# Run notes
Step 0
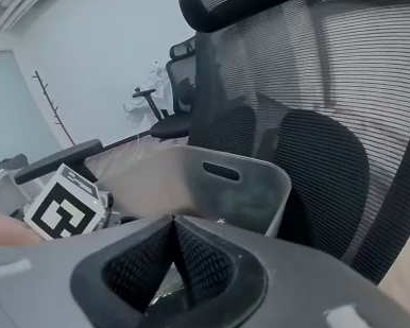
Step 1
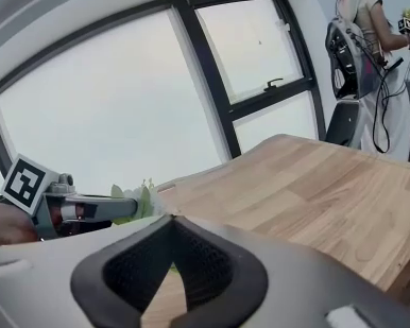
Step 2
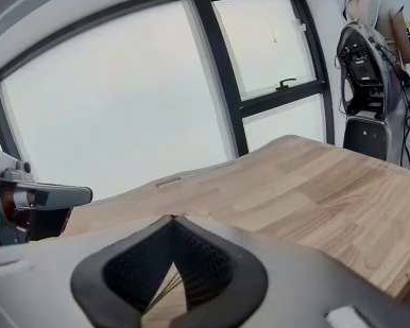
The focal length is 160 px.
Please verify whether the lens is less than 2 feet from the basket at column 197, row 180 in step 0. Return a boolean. True
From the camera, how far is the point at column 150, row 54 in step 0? Around 5.4 feet
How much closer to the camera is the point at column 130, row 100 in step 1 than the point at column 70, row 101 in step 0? 2.8 feet
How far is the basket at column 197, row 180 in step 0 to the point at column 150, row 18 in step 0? Around 7.2 feet
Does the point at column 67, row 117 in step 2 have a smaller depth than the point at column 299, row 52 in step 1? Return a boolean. True
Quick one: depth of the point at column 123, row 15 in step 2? Around 2.2 feet
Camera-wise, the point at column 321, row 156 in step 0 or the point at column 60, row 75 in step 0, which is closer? The point at column 321, row 156 in step 0
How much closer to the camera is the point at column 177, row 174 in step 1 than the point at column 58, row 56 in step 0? 0.8 feet
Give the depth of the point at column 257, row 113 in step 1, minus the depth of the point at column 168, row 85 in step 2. 0.8 feet
